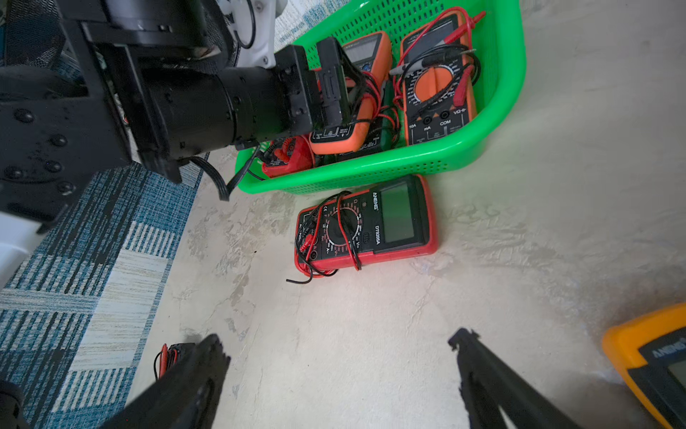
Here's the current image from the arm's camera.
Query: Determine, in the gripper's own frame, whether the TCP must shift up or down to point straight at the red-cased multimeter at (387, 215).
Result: down
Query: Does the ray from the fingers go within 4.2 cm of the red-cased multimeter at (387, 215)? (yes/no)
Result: No
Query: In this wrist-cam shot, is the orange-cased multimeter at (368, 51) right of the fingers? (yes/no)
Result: Yes
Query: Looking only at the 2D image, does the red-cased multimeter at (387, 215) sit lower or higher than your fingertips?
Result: Higher
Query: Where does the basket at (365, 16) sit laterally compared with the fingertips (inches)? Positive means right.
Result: 1.4
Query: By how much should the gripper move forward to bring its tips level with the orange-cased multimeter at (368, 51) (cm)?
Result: 32.0
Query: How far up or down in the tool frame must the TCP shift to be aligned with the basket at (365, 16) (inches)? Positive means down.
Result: -6.7
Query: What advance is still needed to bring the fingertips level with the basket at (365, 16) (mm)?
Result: 380
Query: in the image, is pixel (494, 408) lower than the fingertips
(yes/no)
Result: Yes
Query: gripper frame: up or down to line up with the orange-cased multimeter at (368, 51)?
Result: up
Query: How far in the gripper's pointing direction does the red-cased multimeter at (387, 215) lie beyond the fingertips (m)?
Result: 0.186
